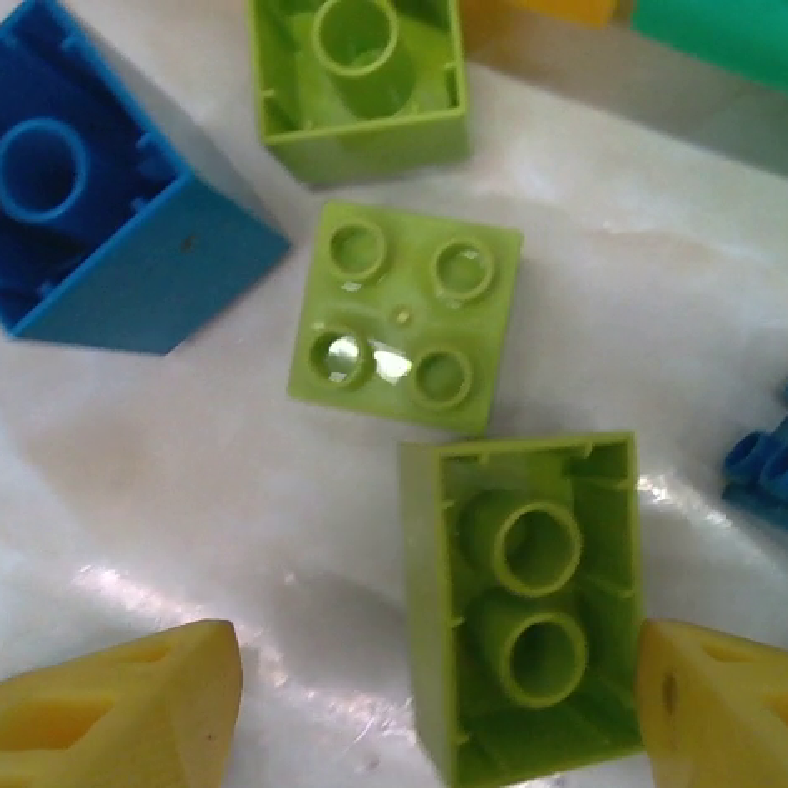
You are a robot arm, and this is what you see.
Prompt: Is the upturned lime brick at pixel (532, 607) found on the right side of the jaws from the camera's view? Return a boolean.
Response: true

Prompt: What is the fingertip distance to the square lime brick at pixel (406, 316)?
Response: 5.0 centimeters

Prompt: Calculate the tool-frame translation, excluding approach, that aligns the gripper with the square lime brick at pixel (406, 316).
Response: 0.5 centimeters to the left and 4.1 centimeters up

